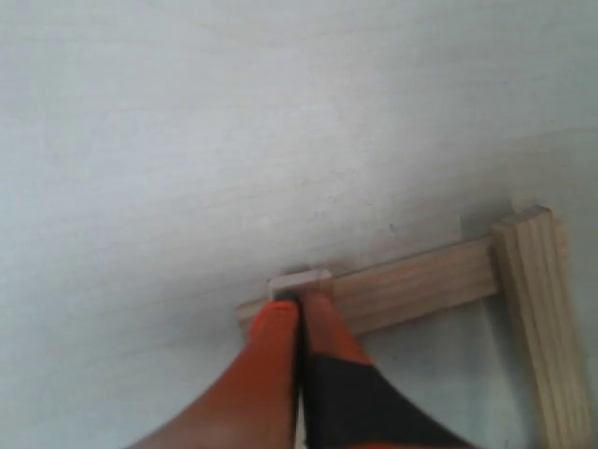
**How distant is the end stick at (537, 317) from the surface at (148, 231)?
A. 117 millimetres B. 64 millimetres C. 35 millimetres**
A

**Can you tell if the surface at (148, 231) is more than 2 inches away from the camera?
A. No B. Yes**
B

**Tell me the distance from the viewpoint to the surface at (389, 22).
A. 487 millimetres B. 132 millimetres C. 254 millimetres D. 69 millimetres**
B

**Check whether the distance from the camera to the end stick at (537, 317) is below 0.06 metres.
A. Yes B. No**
B

